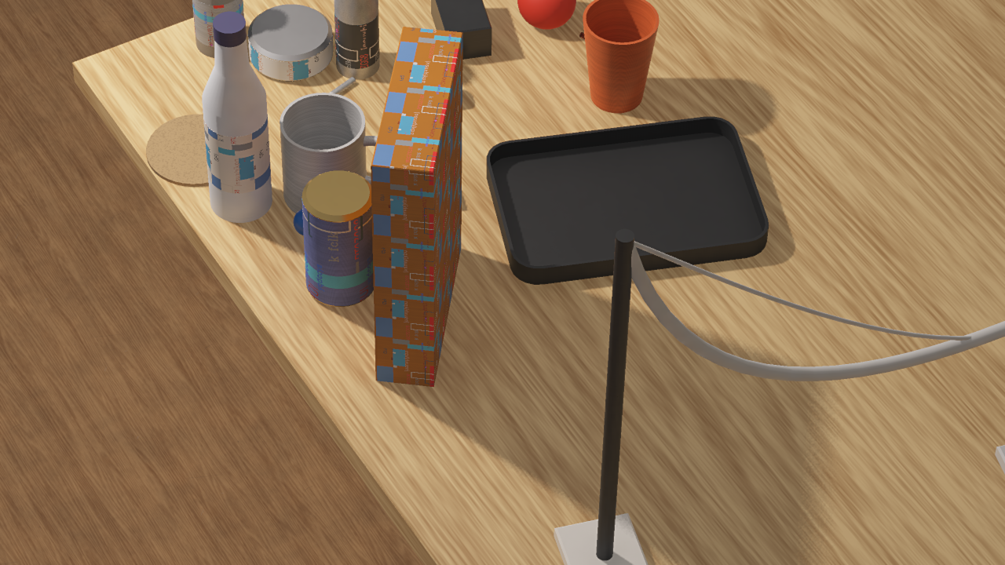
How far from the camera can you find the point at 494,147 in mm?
2944

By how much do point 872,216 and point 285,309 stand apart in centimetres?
57.5

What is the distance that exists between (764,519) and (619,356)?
319 mm

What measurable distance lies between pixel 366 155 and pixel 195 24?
23.4cm

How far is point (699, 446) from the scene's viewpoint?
2.717m

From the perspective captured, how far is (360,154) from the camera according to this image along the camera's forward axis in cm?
286.8

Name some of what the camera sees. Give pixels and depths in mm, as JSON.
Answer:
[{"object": "can", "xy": [338, 238], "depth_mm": 2754}, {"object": "mug", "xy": [321, 141], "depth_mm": 2932}]

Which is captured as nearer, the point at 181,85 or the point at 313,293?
the point at 313,293

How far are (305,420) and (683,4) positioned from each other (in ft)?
3.286

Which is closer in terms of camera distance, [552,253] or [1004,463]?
[1004,463]

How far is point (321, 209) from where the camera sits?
107.99 inches

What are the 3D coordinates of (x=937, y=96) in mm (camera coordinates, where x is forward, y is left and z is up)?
(3035, -437, 187)

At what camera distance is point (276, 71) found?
302.4 centimetres

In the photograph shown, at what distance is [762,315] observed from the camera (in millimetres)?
2827

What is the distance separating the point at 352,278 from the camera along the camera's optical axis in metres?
2.796

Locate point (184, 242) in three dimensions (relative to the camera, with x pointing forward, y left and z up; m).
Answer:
(4.108, 0.433, 0.055)

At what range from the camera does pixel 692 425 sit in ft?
8.968

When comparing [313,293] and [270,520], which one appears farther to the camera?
[270,520]
